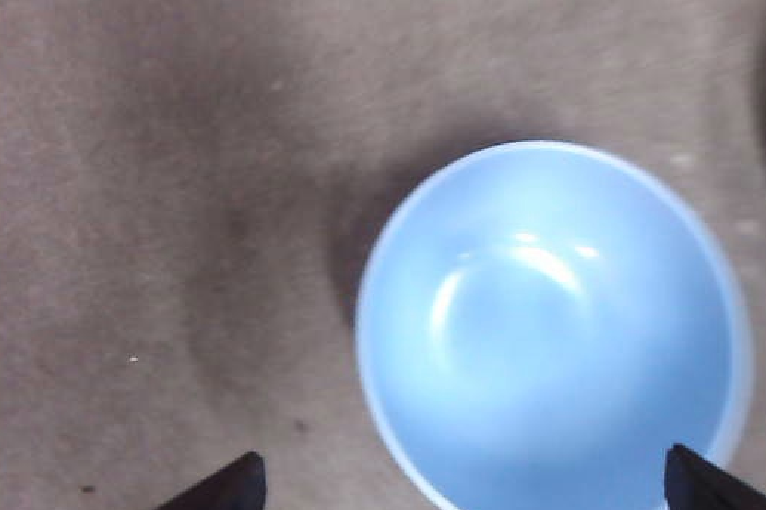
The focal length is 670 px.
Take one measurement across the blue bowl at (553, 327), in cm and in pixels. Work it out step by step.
Physical size ≈ 13.8 cm
Edge pixels: (418, 488), (683, 204)
Apparent size = √((683 - 418)² + (488 - 204)²) = 388 px
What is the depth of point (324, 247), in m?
0.266
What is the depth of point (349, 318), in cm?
26.5
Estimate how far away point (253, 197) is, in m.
0.263
